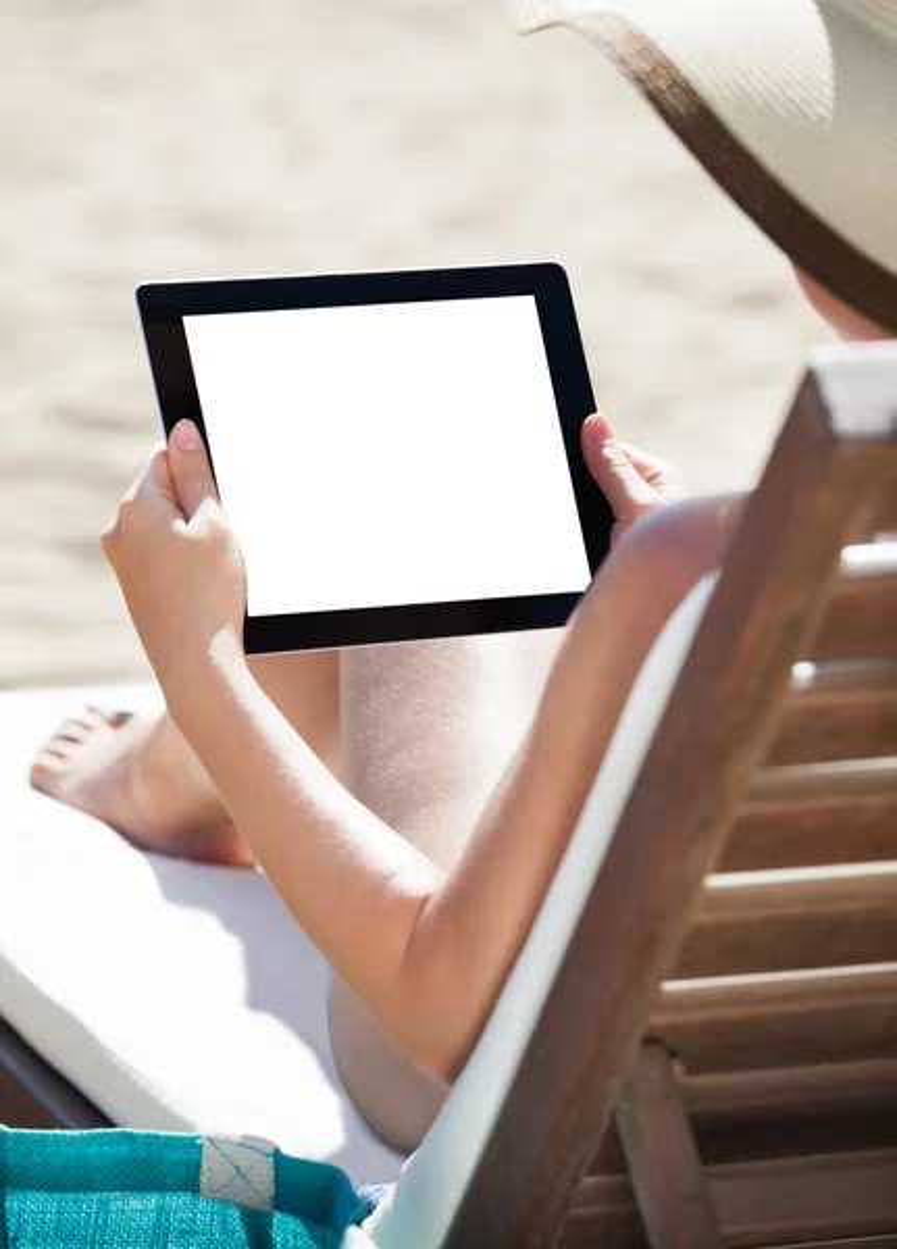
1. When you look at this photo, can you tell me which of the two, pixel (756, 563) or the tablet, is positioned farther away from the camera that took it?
tablet
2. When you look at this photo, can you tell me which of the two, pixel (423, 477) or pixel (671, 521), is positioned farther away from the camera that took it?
pixel (423, 477)
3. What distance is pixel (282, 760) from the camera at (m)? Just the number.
1.60
